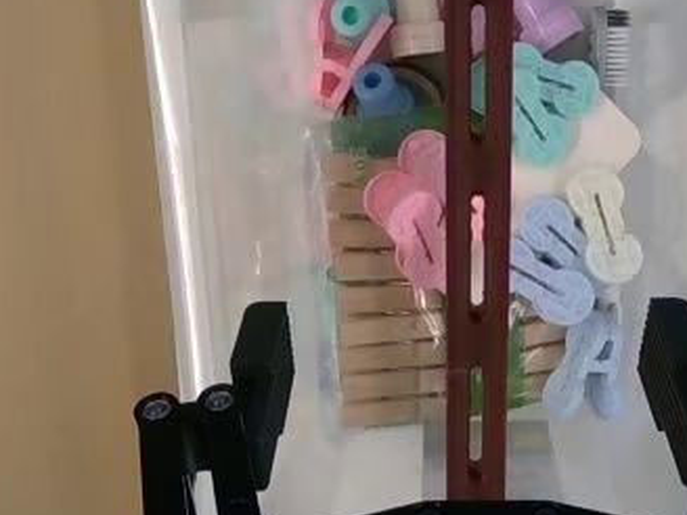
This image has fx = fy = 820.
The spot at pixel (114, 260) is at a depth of 47.9 cm.
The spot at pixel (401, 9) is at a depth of 36.5 cm.
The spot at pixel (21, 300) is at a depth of 49.3 cm.
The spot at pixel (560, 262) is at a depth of 36.6 cm.
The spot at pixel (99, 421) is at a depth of 50.9 cm.
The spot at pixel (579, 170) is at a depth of 36.9 cm.
